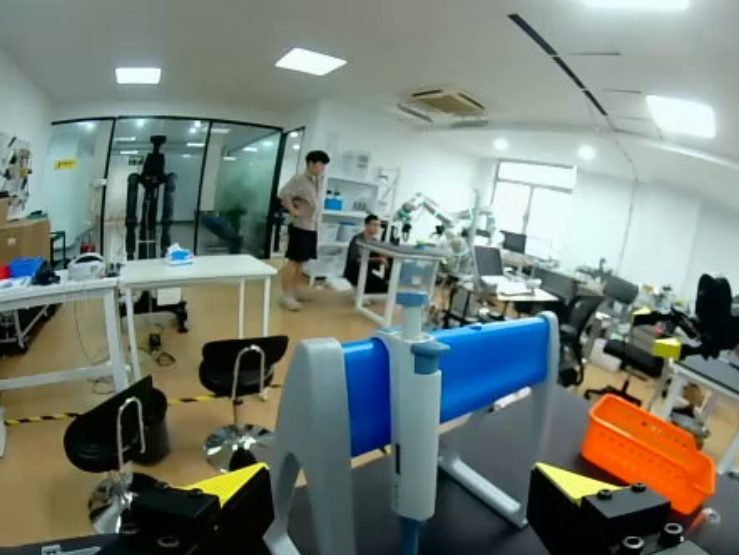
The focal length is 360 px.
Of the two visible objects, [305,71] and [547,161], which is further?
[547,161]

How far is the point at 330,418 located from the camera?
17.6 centimetres

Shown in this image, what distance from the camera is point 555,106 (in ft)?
10.186

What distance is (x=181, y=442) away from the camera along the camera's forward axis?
140.6 cm

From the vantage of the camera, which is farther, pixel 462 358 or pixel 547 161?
pixel 547 161

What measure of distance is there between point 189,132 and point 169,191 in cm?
298.9

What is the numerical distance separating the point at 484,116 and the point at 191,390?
448.0cm

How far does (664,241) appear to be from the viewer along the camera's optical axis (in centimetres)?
371.4

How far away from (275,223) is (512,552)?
19.705 ft

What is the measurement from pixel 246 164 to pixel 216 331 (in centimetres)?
361.8

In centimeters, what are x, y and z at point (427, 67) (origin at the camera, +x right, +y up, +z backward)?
(50.6, 210.6, -304.5)

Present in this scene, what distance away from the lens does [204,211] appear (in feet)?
17.125

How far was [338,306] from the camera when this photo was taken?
12.591 feet

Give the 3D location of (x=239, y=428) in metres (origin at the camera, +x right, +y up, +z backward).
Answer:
(-0.601, -0.658, -1.429)

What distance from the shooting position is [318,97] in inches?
178.08

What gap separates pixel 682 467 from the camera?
33.6 cm

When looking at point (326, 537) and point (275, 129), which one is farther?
point (275, 129)
